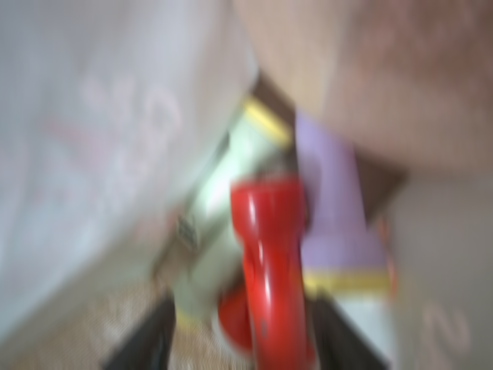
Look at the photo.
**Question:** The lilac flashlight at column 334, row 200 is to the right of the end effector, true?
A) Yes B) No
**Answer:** A

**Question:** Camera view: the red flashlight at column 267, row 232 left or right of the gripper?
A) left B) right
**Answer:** B

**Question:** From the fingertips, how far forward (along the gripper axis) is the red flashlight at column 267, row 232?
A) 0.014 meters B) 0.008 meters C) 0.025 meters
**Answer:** C

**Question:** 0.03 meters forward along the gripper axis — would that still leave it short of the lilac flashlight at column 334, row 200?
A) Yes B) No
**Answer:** A

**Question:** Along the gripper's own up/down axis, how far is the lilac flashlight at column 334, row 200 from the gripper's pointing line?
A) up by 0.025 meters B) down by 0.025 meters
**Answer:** A

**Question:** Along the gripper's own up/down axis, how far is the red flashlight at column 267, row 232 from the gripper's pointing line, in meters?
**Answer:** up by 0.019 meters

